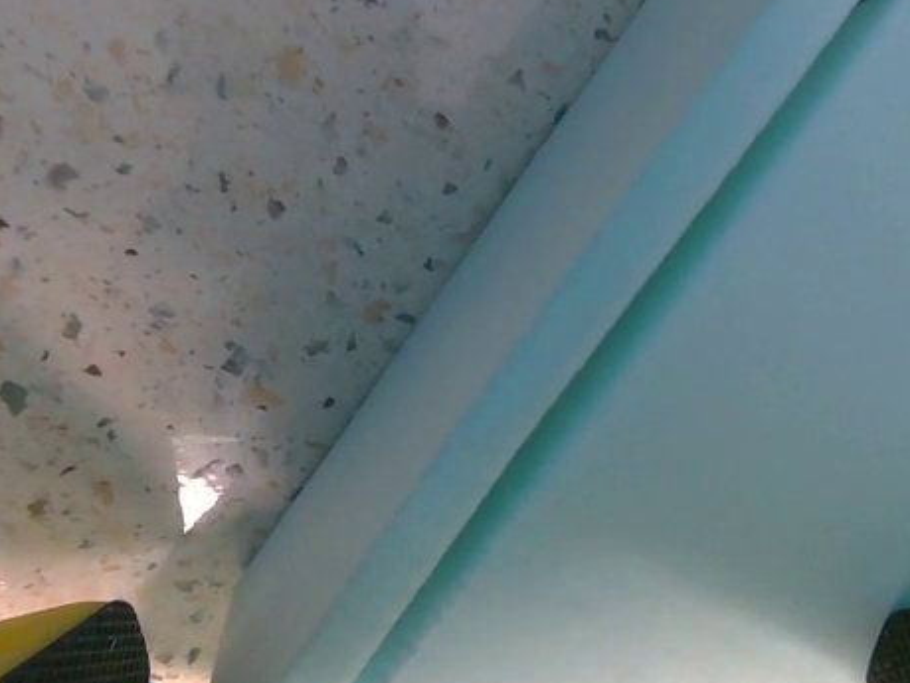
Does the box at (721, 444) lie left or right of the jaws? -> right
